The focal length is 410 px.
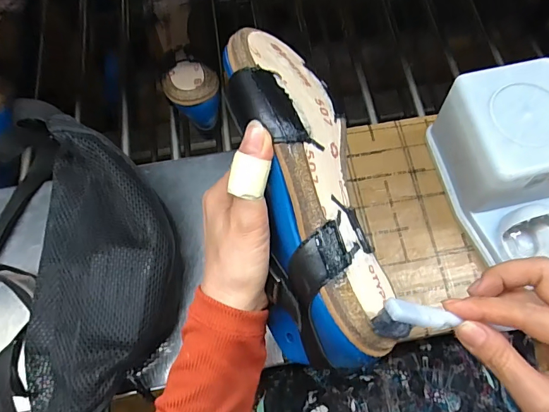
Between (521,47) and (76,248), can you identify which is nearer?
(76,248)

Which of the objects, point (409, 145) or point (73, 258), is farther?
point (409, 145)

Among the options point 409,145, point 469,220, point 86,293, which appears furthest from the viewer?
point 409,145

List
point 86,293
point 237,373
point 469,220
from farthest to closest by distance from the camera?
point 469,220, point 86,293, point 237,373

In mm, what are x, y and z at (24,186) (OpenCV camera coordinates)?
(-273, -21, 475)

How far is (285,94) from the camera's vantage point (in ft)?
0.814

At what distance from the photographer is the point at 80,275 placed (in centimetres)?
35.0

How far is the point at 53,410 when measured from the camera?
0.335 meters

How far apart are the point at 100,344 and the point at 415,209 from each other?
0.314 meters

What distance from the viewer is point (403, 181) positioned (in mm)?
431

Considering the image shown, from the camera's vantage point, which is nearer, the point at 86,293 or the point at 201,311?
the point at 201,311

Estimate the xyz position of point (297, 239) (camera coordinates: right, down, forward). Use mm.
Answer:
(14, 20, 240)

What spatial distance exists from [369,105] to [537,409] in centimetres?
40.7

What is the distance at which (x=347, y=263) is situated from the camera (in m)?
0.236

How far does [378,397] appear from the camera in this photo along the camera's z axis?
0.367 meters

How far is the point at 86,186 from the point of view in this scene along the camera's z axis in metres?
0.385

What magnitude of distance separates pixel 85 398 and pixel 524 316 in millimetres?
312

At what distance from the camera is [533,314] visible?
207 mm

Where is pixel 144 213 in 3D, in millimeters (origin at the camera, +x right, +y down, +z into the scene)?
(-108, 6, 351)

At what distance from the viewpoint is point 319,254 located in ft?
0.760

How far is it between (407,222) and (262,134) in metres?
0.239

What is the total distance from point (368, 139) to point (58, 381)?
368mm

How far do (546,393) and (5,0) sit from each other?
758mm
